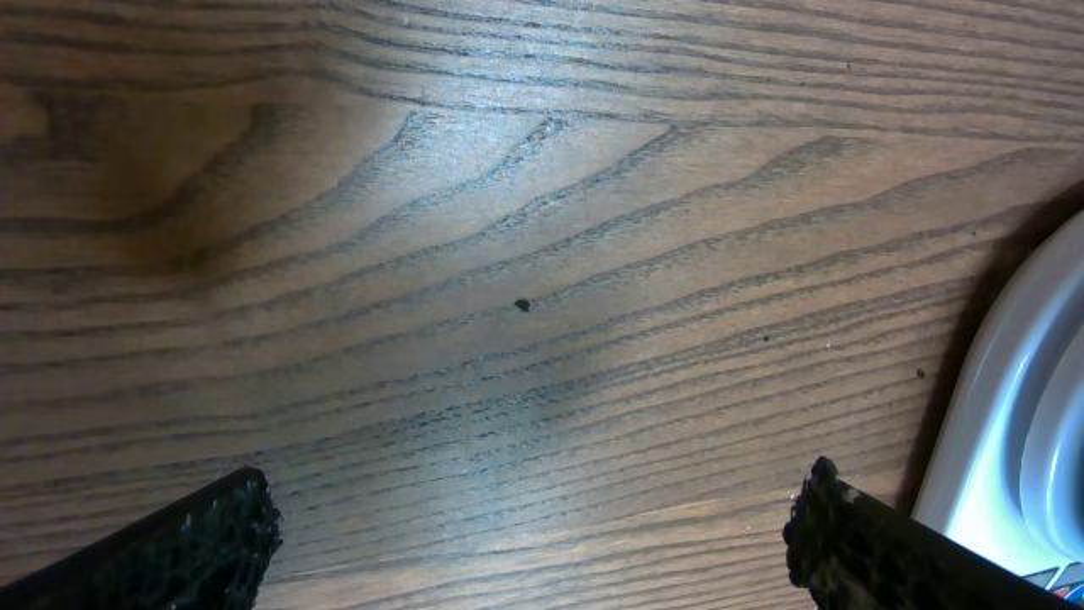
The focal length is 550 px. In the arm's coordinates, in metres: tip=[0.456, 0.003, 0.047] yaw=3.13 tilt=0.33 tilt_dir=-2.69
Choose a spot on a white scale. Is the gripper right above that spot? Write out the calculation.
White scale: pixel (1003, 485)
Going straight down, the gripper lands at: (480, 373)
Offset right in the picture ~ 0.189 m
Offset up in the picture ~ -0.062 m
Picture right, in the arm's axes = (cos(yaw), sin(yaw)) = (cos(3.13), sin(3.13)) = (-1.000, 0.012)
Picture up, in the arm's axes = (-sin(yaw), cos(yaw)) = (-0.012, -1.000)
Move = offset right * picture right + offset up * picture up = 0.189 * (-1.000, 0.012) + (-0.062) * (-0.012, -1.000) = (-0.188, 0.064) m
Target = tip + move = (0.456, 0.003) + (-0.188, 0.064) = (0.268, 0.067) m
Length of the move = sqrt((-0.188)**2 + 0.064**2) = 0.199 m
Lined up (within 0.02 m)? 0.199 >= 0.02, so no
